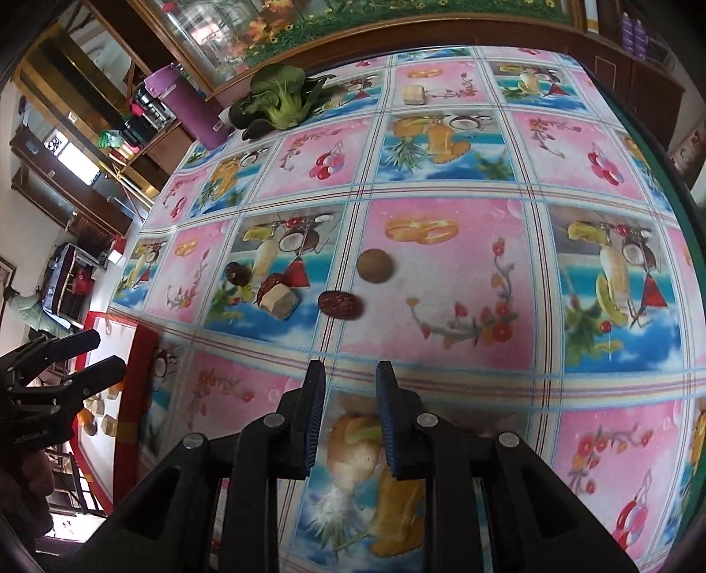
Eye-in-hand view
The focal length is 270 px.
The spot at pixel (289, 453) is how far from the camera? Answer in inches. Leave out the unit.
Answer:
2.7
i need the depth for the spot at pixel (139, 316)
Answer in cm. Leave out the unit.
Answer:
29.6
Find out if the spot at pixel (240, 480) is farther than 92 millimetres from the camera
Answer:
nope
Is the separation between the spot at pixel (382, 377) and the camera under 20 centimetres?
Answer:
yep
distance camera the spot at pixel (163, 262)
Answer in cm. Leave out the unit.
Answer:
32.0
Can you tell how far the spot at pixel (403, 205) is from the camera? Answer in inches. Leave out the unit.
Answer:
8.1
